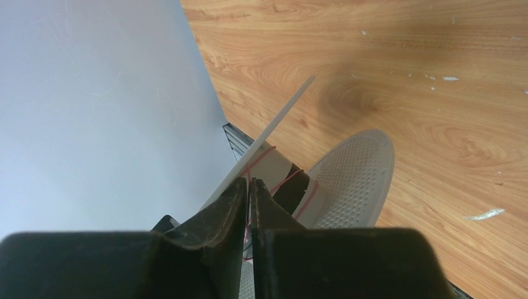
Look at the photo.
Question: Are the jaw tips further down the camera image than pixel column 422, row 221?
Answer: No.

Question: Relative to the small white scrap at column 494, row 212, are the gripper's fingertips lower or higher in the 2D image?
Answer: In the 2D image, the gripper's fingertips appear higher than the small white scrap at column 494, row 212.

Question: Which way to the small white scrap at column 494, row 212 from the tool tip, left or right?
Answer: I'm going with right.

